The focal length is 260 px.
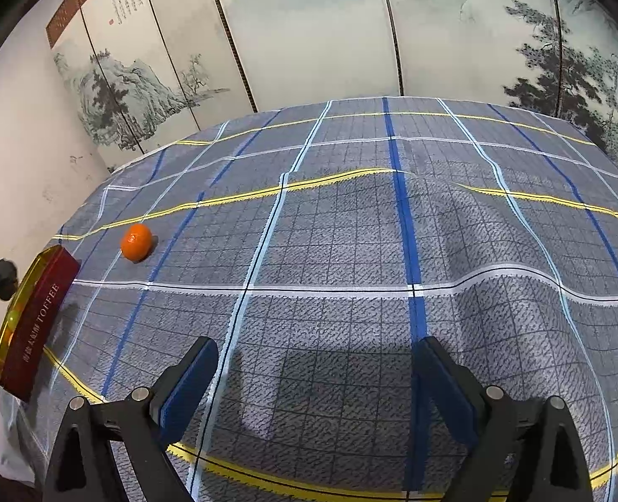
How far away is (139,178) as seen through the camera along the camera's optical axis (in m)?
0.408

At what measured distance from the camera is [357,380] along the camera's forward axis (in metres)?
0.108

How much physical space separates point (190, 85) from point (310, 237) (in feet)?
3.784

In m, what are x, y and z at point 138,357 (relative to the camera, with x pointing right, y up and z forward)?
(-0.123, -0.074, 0.143)

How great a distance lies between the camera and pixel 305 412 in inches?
4.04

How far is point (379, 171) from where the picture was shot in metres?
0.200

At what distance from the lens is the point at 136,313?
17.3cm

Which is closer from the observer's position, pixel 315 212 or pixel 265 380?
pixel 265 380

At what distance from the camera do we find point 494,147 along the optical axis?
225mm

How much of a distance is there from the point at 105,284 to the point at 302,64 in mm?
772

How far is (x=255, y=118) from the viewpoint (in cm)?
46.2

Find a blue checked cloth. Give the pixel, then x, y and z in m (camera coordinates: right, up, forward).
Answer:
(360, 243), at (0.034, 0.005, 0.168)

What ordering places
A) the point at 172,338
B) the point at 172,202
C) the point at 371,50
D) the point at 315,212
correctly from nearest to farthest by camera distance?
the point at 172,338, the point at 315,212, the point at 172,202, the point at 371,50

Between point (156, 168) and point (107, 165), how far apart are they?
161.9cm

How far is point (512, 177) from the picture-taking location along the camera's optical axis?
182mm

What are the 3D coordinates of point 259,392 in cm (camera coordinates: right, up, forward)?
(-2.5, -7.1, 11.4)

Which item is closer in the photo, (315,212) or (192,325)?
(192,325)

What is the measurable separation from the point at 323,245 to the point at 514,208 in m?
0.159
